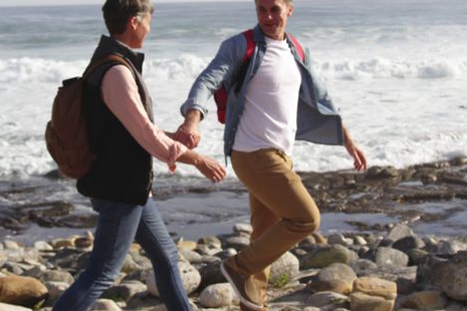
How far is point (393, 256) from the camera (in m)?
6.82
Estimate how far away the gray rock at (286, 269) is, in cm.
623.2
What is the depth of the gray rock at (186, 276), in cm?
579.3
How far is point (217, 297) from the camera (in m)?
5.46
